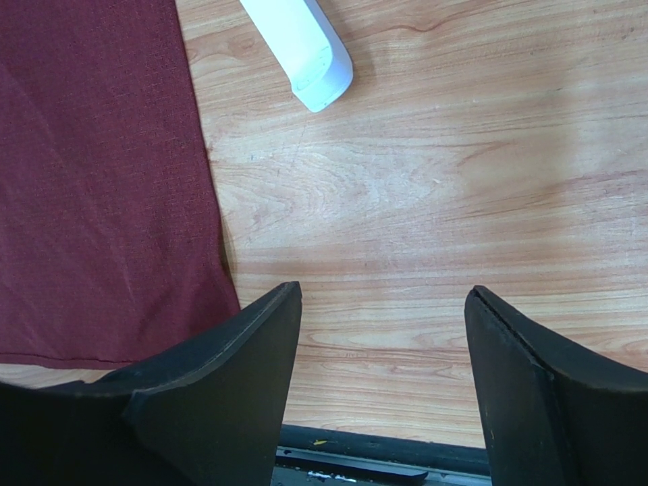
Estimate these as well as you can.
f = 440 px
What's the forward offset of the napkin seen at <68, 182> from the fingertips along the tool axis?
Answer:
163 mm
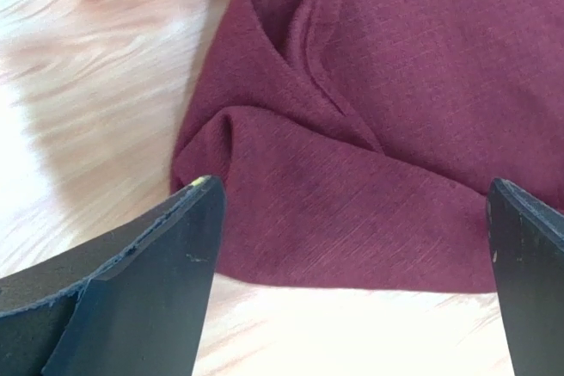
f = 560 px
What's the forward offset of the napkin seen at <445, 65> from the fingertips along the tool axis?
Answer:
107 mm
